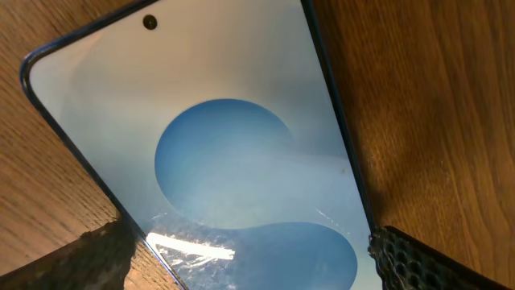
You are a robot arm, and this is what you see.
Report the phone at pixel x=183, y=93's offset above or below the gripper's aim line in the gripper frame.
Up: 2.0 inches.
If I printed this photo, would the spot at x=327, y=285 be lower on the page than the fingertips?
Yes.
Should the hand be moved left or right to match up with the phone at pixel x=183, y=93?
Left.
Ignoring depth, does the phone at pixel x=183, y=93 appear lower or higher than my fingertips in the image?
Higher.
